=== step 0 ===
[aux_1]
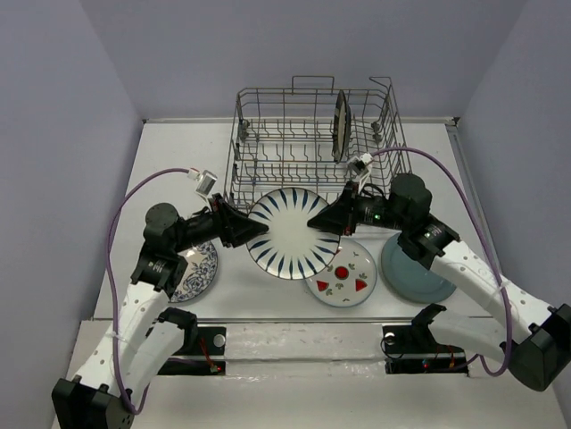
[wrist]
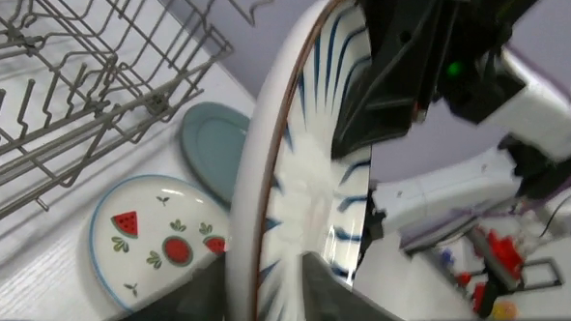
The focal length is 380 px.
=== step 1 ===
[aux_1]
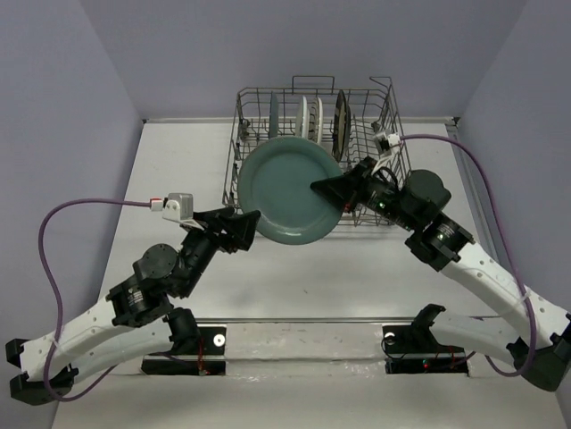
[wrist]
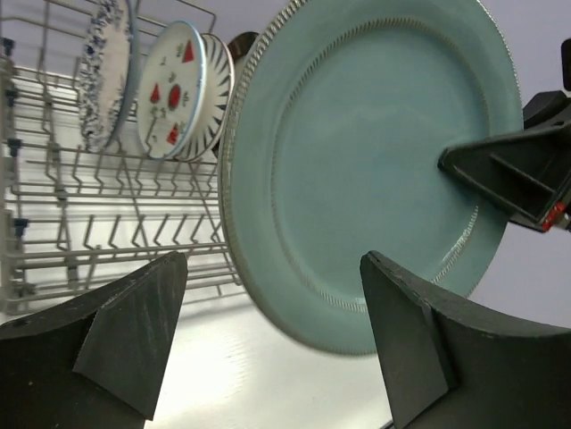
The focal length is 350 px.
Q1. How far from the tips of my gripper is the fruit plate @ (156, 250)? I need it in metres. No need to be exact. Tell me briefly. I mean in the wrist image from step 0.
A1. 0.32 metres, roughly.

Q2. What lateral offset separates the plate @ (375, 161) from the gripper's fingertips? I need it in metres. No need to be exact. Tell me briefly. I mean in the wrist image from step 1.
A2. About 0.06 metres to the right, I think.

